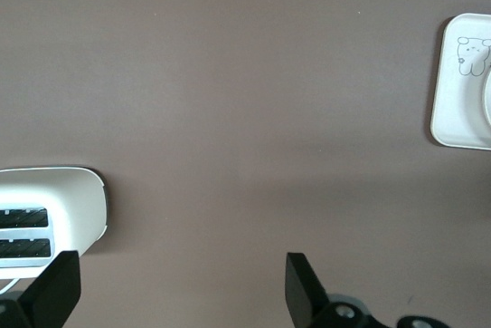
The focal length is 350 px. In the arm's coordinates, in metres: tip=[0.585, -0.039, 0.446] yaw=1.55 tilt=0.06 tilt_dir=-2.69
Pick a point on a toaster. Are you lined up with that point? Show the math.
Toaster: pixel (13, 223)
Spot straight below the gripper: (206, 168)
Offset right in the image ≈ -0.266 m
Offset up in the image ≈ -0.057 m
Image right, in the arm's axes = (cos(yaw), sin(yaw)) = (cos(1.55), sin(1.55)) = (0.021, 1.000)
Image up, in the arm's axes = (-sin(yaw), cos(yaw)) = (-1.000, 0.021)
Move = offset right * image right + offset up * image up = -0.266 * (0.021, 1.000) + (-0.057) * (-1.000, 0.021) = (0.051, -0.267) m
Goal = tip + move = (0.585, -0.039) + (0.051, -0.267) = (0.636, -0.306) m
Length of the move = sqrt(0.051^2 + (-0.267)^2) = 0.272 m
Lined up (within 0.02 m)? 0.272 >= 0.02, so no
